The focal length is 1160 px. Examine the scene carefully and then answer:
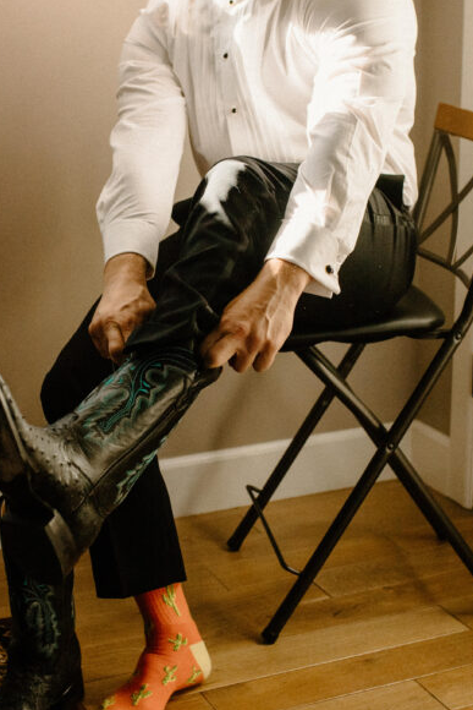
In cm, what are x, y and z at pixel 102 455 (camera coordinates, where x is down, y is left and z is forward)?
(13, 17, 148)

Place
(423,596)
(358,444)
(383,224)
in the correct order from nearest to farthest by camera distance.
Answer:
1. (383,224)
2. (423,596)
3. (358,444)

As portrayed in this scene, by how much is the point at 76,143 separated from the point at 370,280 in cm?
81

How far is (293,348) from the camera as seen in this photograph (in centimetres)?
188

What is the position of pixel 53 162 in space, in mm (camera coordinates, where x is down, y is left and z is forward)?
(-395, 377, 2350)

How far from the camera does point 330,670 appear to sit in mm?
1990

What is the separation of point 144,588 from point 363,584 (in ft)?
1.90

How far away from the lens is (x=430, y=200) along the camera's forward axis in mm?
2605

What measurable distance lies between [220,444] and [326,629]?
2.05 feet

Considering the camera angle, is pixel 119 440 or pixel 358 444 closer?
pixel 119 440

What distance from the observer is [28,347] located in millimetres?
2415

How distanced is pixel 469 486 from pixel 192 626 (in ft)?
3.01

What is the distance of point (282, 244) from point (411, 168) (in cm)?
48

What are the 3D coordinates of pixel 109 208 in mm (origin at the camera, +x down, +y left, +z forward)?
(-255, 222, 2007)

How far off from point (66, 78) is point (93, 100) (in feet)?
0.23

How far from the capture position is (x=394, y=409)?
110 inches

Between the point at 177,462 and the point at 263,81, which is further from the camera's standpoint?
the point at 177,462

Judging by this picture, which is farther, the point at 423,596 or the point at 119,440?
the point at 423,596

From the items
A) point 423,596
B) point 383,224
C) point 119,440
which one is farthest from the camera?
point 423,596

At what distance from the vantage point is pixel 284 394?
267 centimetres

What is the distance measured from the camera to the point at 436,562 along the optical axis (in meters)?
2.37

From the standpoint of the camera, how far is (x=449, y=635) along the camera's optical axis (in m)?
2.09

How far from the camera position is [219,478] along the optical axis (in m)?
2.65
